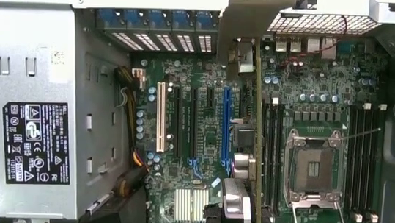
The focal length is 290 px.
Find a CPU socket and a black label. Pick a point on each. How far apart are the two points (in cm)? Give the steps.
CPU socket: at (313, 168), depth ≈ 37.6 cm
Black label: at (36, 144), depth ≈ 22.3 cm
Difference across the image ≈ 26.8 cm
Depth difference = 37.6 − 22.3 = 15.3 cm
Distance = √(difference across the image² + depth difference²) = √(26.8² + 15.3²) = 30.9 cm
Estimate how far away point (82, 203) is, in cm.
23.9
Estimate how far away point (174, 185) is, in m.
0.37
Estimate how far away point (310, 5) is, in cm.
21.6
